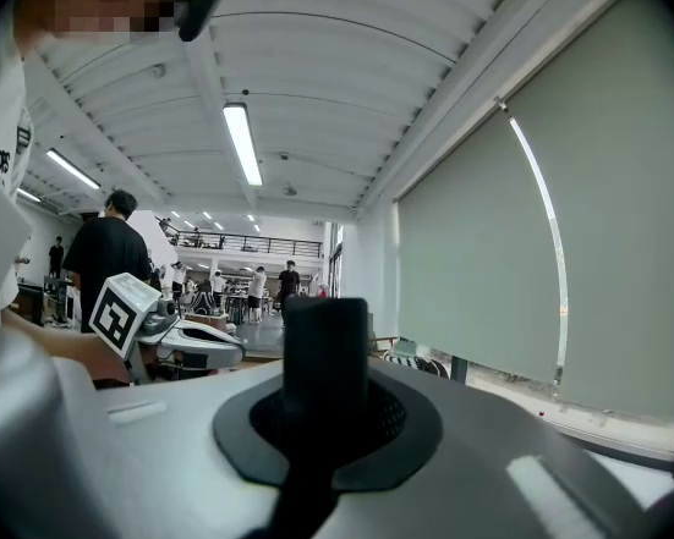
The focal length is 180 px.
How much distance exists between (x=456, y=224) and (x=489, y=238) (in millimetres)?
376

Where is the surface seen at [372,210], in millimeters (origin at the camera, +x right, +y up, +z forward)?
(587, 971, 2922)

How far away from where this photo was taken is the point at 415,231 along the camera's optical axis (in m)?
2.06

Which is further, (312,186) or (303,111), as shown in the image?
(312,186)

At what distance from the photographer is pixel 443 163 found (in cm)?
153.6

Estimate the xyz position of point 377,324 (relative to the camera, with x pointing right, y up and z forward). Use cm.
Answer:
(56.2, -76.9, 247.6)

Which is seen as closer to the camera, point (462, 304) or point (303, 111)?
point (462, 304)

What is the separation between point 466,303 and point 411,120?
6.053 feet

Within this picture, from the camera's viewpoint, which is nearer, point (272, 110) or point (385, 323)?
point (272, 110)

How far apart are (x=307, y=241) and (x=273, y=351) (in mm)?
3306

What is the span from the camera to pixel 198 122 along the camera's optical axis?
55.77 inches

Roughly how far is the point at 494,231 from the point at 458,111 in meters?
1.05

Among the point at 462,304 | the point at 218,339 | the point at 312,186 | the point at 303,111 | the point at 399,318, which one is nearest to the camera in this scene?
the point at 218,339

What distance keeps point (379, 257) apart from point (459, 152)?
1609 millimetres

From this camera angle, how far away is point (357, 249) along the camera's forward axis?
3558 mm

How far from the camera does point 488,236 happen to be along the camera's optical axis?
3.608 ft

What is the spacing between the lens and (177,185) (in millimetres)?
2561

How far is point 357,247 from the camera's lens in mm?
3567

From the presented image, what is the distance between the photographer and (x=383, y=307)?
2.35 meters

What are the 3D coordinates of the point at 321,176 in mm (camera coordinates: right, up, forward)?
(-240, 1407, 2591)

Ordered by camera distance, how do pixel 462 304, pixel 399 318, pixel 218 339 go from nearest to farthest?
1. pixel 218 339
2. pixel 462 304
3. pixel 399 318

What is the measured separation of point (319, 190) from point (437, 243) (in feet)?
7.00

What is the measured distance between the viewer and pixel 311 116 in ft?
5.04
